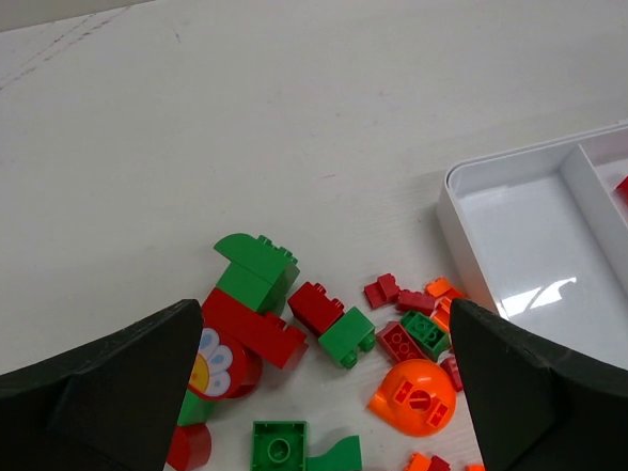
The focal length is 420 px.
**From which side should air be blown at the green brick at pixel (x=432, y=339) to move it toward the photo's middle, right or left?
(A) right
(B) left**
A

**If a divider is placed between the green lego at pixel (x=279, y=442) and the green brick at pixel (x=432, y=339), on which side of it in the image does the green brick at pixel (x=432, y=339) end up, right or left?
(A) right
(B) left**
A

